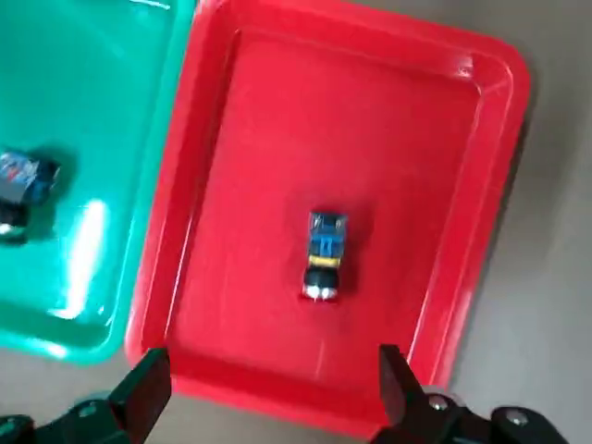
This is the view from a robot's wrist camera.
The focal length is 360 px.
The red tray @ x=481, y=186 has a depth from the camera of 0.278 m.
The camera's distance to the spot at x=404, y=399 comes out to 0.103 m.
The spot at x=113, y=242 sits 0.313 m from the camera.
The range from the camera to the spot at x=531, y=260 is 0.310 m.
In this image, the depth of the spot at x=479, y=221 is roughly 0.276 m.
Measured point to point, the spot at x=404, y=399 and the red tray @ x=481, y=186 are 0.223 m apart.
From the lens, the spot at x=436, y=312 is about 0.295 m away.
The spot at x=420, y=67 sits 0.295 m from the camera.
